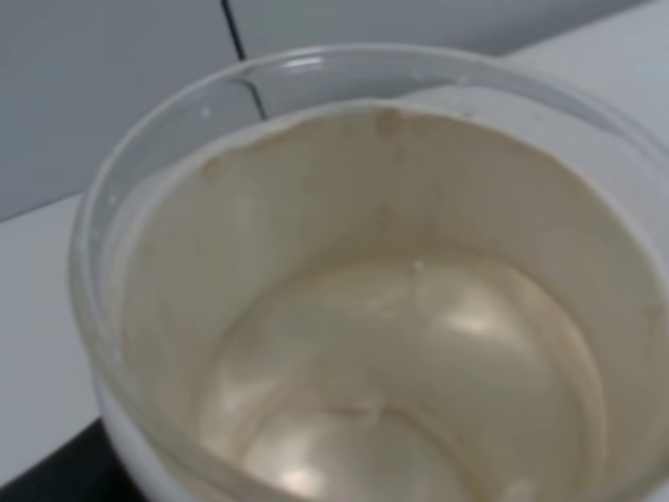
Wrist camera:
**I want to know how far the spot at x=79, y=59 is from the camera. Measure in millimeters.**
387

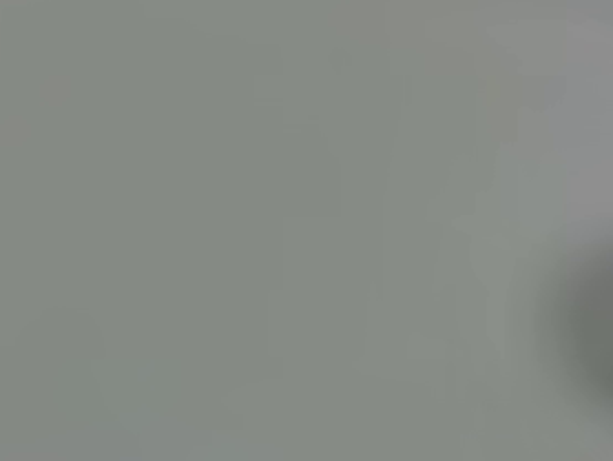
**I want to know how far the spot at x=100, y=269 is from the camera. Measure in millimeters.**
433

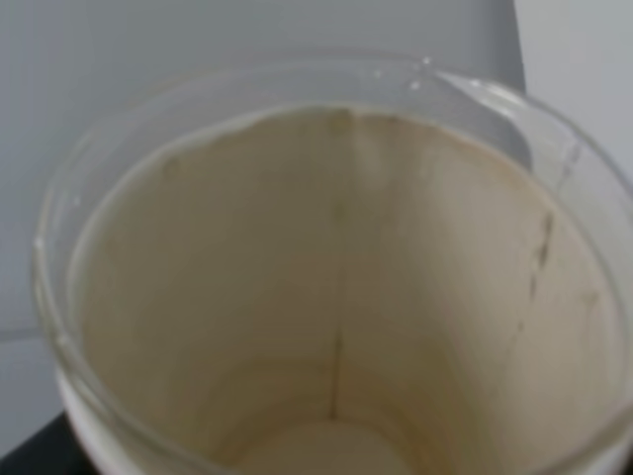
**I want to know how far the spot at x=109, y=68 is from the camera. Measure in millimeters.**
400

